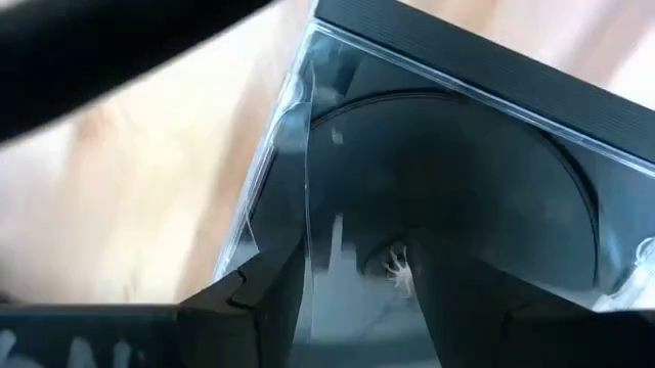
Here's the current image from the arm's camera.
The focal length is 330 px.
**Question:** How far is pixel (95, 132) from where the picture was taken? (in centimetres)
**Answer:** 11.8

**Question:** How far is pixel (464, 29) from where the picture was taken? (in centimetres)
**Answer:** 9.6

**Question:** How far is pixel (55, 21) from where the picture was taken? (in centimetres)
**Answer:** 10.8

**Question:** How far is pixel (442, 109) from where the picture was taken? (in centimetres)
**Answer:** 10.0

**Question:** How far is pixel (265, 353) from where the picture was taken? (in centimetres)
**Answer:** 6.4

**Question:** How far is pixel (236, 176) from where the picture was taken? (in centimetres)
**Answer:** 11.5

